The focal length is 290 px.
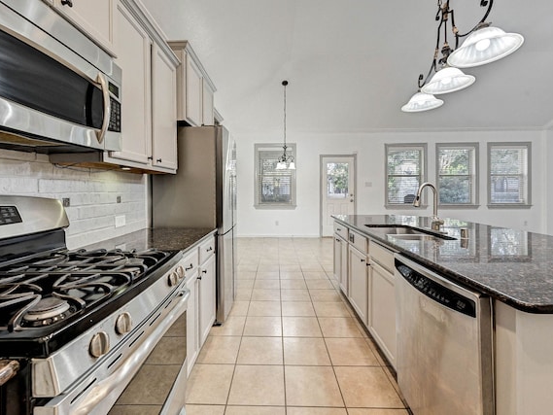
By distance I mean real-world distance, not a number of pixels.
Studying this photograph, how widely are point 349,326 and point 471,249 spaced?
140 cm

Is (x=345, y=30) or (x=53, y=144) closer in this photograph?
(x=53, y=144)

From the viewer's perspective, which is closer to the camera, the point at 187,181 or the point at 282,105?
the point at 187,181

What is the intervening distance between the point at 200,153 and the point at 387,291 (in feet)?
5.94

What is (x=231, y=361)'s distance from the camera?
2041 millimetres

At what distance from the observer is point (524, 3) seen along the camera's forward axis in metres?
3.96

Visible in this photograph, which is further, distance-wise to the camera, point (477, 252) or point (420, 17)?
point (420, 17)

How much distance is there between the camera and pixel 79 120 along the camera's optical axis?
3.82 ft

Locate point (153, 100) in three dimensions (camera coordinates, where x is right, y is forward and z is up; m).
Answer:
(-0.85, 1.97, 0.73)

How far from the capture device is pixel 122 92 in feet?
5.21

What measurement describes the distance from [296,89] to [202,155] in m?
3.90

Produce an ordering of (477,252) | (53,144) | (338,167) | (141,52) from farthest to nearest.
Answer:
1. (338,167)
2. (141,52)
3. (477,252)
4. (53,144)

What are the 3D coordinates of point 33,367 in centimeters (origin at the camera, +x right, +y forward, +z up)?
(-49, 58, -32)

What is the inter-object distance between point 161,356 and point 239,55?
13.1 feet

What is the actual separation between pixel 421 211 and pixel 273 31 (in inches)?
230

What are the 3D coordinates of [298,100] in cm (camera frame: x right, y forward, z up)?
(46, 608, 224)

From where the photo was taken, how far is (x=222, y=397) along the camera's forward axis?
169cm

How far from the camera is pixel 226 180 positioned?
8.55 ft

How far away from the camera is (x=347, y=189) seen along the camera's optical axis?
24.6ft

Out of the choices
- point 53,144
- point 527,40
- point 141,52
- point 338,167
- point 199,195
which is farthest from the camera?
point 338,167

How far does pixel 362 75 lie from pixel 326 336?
4772 mm

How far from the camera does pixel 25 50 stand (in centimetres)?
93

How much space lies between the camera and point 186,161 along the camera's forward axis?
8.20 ft
